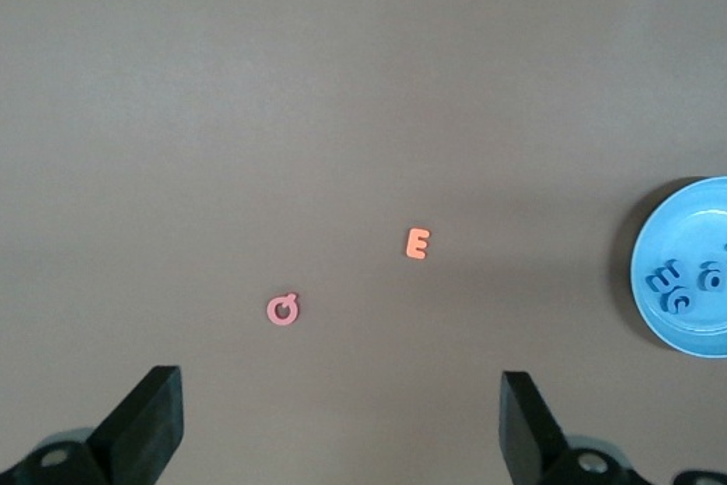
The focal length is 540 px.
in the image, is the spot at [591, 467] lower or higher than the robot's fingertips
lower
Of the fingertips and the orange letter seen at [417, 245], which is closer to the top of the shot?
the orange letter seen at [417, 245]
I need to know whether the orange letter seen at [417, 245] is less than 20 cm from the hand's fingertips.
no
